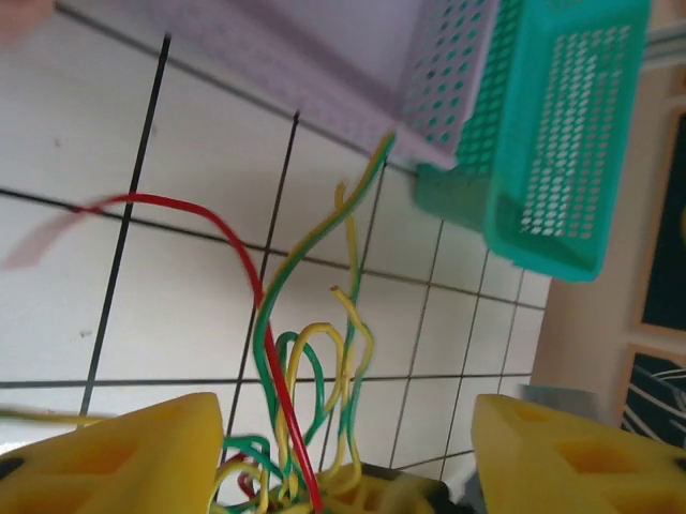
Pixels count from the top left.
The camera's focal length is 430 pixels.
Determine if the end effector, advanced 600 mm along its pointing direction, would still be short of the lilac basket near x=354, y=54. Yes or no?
no
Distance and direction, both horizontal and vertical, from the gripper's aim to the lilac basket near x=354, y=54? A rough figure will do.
right: 8 mm, up: 69 mm
